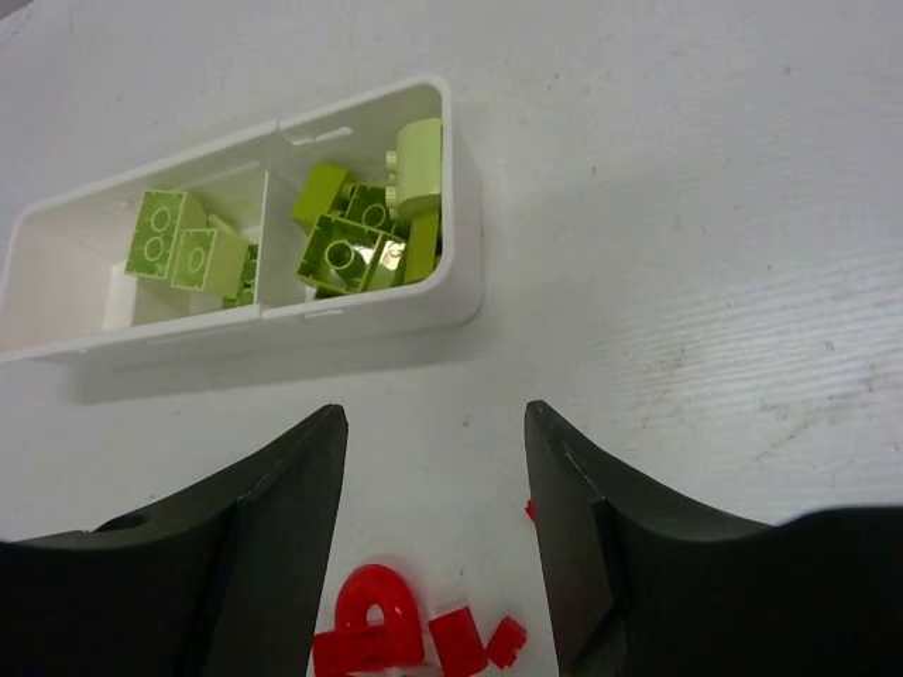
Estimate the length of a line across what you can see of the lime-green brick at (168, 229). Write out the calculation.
Physical size ≈ 4.7 cm
Endpoints: (156, 278), (178, 192)
Apparent size = √((178 − 156)² + (278 − 192)²) = 89 px
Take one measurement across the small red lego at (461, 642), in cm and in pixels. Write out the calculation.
Physical size ≈ 1.7 cm
Endpoints: (438, 650), (478, 637)
Apparent size = √((478 − 438)² + (650 − 637)²) = 42 px
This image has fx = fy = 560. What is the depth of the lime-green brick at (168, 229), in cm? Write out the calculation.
Distance from the camera = focal length × physical size ÷ apparent size = 560 × 4.7 ÷ 89 = 29.6 cm
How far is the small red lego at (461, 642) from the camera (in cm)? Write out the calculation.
Distance from the camera = focal length × physical size ÷ apparent size = 560 × 1.7 ÷ 42 = 22.7 cm
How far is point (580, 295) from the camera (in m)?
0.25
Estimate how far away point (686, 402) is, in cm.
21.8
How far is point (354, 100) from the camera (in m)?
0.25
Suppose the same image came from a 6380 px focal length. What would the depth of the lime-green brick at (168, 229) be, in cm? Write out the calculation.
Distance from the camera = focal length × physical size ÷ apparent size = 6380 × 4.7 ÷ 89 = 336.9 cm
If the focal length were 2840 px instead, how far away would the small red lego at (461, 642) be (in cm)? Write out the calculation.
Distance from the camera = focal length × physical size ÷ apparent size = 2840 × 1.7 ÷ 42 = 115.0 cm
